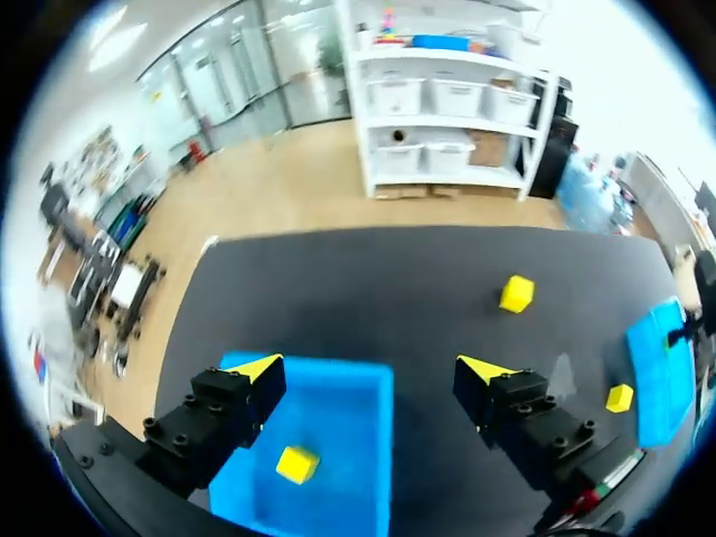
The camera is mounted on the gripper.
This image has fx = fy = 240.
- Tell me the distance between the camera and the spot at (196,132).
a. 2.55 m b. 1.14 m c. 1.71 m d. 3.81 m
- a.
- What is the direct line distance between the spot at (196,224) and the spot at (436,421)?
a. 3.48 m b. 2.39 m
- b.
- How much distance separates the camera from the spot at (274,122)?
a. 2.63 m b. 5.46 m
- a.
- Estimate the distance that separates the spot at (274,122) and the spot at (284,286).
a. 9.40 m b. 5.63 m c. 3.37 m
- c.
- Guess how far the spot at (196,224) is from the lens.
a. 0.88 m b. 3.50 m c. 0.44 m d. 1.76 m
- d.
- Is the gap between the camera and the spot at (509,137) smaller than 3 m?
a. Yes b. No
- a.
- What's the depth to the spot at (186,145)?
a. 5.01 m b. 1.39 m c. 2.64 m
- c.
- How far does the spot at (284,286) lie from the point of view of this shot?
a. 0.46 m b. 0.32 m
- b.
